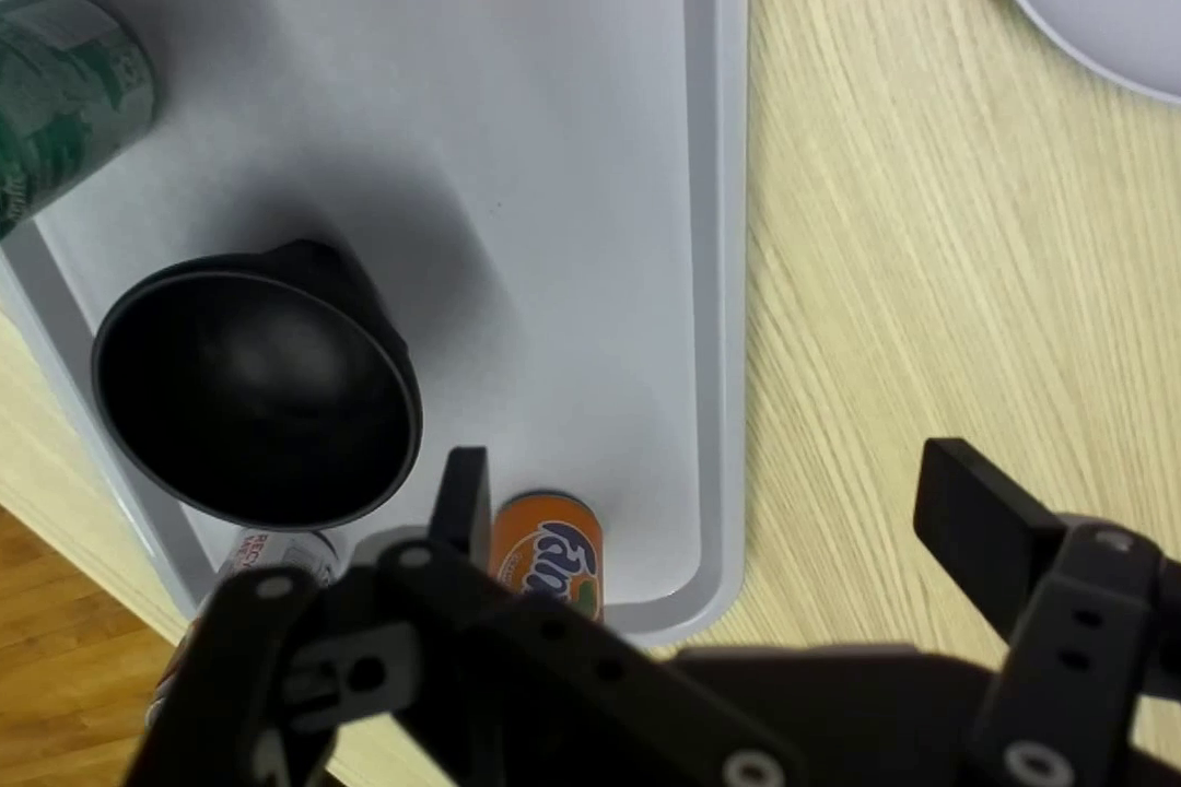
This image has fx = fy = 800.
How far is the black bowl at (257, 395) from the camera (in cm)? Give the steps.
True size ≈ 12.3 cm
Edge pixels: (104, 421), (411, 367)
Size in pixels = √((411 - 104)² + (421 - 367)²) = 312 px
Depth = focal length × true size / size in pixels = 800 × 12.3 / 312 = 31.5 cm
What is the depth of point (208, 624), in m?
0.098
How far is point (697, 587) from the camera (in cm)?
42.5
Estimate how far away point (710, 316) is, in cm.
33.2
